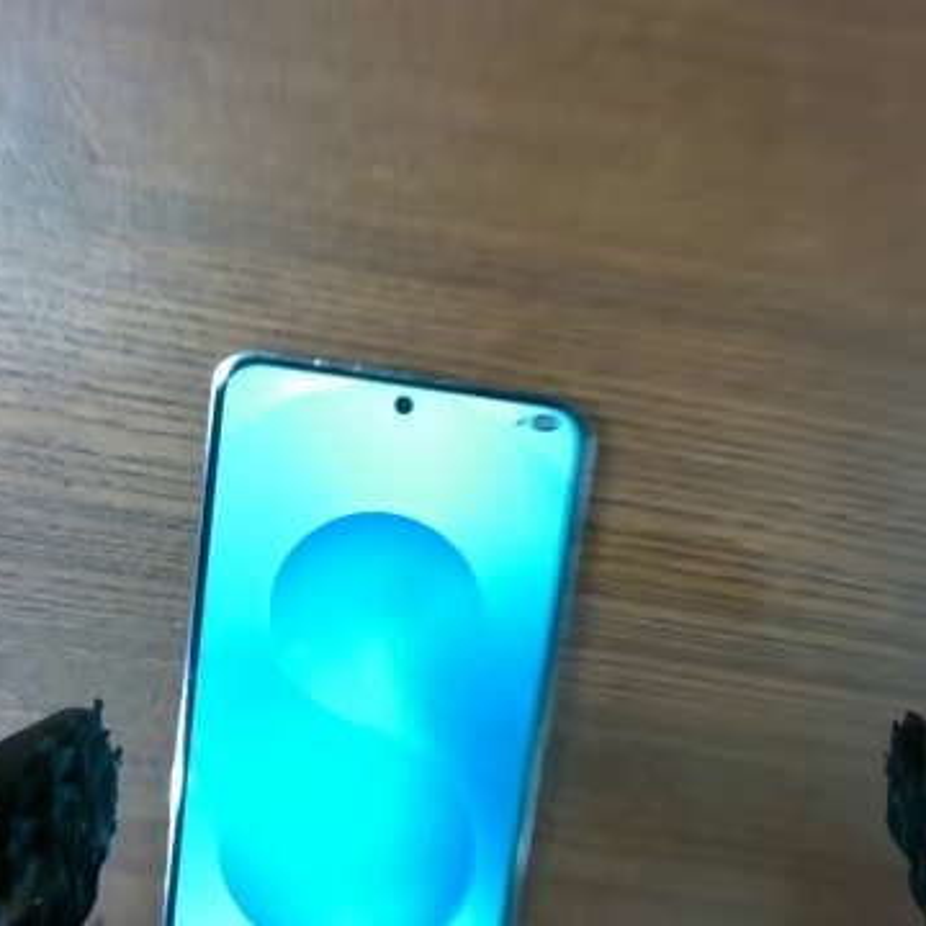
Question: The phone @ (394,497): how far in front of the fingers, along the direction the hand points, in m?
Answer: approx. 0.069 m

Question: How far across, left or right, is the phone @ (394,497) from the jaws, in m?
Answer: left 0.023 m

